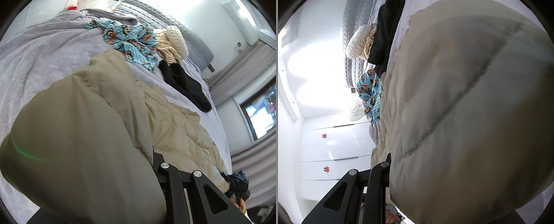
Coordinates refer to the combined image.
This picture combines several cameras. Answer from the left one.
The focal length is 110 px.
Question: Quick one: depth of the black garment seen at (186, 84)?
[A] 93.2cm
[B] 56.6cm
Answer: [B] 56.6cm

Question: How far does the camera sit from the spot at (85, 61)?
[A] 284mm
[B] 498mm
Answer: [A] 284mm

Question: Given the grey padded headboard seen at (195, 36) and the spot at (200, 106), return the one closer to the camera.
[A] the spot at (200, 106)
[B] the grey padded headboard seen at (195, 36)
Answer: [A] the spot at (200, 106)

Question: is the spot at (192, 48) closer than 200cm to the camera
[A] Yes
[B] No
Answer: [A] Yes

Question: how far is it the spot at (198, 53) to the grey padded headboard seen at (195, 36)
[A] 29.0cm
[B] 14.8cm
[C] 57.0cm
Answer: [A] 29.0cm

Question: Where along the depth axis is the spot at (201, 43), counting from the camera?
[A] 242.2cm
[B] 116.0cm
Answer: [B] 116.0cm

